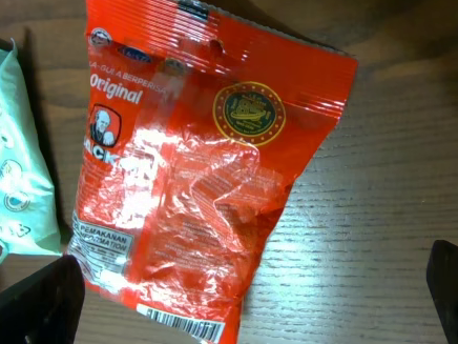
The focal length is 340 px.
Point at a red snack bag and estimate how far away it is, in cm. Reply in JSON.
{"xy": [221, 95], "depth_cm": 13.6}
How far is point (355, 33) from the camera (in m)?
0.139
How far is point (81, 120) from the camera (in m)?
0.185
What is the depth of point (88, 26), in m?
0.138
